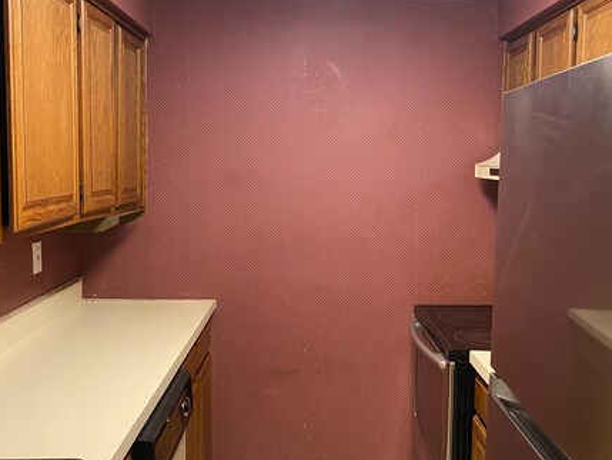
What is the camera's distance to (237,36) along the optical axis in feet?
9.99

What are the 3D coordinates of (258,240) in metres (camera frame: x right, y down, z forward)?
(-0.22, 0.05, 3.14)

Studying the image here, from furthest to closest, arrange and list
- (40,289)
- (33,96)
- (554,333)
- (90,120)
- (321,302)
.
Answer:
(321,302), (40,289), (90,120), (33,96), (554,333)

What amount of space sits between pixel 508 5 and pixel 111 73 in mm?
1668

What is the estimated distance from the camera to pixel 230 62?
306 centimetres

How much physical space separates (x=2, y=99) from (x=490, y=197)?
2.18m

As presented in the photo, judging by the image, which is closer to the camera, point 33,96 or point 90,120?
point 33,96

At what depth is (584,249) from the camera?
1040mm

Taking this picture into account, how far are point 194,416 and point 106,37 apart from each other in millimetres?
1430

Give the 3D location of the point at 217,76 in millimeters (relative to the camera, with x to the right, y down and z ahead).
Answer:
(-396, -687, 3062)

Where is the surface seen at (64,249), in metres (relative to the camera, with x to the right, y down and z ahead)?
(-1.04, 0.08, 2.96)

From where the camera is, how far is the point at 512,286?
1.40 m

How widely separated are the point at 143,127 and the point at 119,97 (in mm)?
422

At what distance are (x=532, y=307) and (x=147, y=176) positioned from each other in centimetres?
219

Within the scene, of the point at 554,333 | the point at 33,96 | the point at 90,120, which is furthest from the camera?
the point at 90,120

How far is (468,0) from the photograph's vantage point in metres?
3.05

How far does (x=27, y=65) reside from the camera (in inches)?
68.3

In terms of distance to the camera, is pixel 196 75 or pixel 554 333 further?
pixel 196 75

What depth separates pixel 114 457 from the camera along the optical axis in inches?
58.6

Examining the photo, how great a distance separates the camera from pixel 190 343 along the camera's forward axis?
8.20ft

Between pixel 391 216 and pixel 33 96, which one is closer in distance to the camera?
pixel 33 96

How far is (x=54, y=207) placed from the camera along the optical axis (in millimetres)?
1938

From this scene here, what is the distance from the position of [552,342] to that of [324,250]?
201 cm
